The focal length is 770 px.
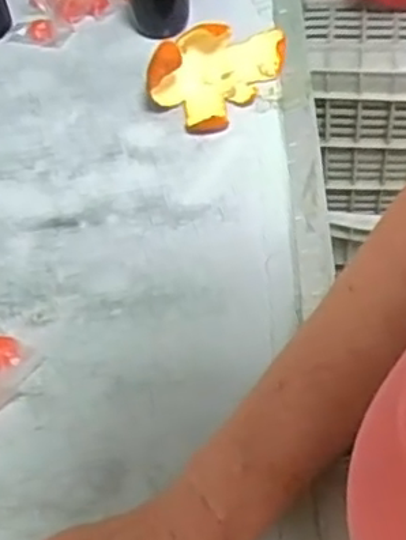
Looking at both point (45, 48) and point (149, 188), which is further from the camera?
point (45, 48)

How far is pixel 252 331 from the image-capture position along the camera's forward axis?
1.632ft

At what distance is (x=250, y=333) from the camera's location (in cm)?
49.6

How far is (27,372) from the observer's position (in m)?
0.487

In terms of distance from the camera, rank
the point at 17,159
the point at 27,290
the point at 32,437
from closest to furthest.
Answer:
the point at 32,437 → the point at 27,290 → the point at 17,159

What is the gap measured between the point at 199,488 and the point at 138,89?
1.204 feet

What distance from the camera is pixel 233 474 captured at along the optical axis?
0.380 meters

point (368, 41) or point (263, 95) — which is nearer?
point (263, 95)

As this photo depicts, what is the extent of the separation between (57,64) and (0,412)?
324 mm

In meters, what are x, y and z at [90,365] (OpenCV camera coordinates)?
(-0.071, 0.061, 0.494)

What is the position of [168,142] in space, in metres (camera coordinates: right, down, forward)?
(-0.027, -0.100, 0.600)

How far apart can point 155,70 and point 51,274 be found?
177mm

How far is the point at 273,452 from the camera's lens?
38.0cm

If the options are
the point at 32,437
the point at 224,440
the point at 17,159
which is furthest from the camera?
the point at 17,159

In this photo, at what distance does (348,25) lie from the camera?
89.0 centimetres

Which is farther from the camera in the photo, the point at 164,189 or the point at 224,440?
the point at 164,189

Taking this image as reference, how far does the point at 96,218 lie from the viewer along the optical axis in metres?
0.562

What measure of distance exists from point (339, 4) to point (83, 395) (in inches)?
24.50

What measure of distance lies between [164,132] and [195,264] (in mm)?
130

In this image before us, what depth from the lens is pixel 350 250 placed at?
1031 mm

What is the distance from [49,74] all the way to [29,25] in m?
0.057

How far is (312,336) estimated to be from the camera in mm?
402

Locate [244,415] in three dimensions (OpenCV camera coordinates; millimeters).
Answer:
(22, 76, 399)
